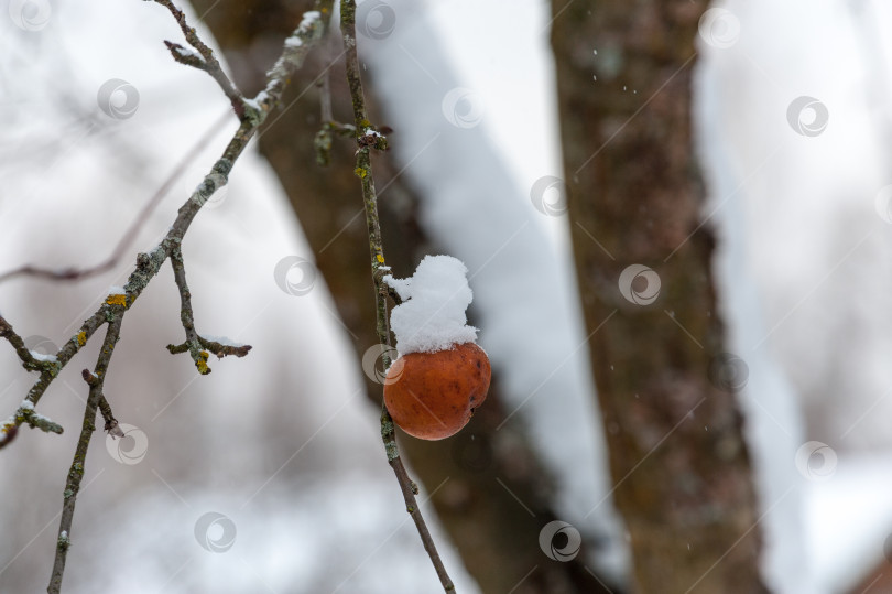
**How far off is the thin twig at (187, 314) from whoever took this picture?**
About 0.442 m.

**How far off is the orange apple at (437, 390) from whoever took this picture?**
About 0.453 m.

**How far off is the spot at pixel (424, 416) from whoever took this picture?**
About 0.449 m.

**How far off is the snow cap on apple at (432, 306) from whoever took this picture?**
About 0.456 m.

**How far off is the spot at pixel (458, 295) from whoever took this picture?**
About 0.470 m.

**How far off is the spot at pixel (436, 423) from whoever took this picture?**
About 0.453 m.

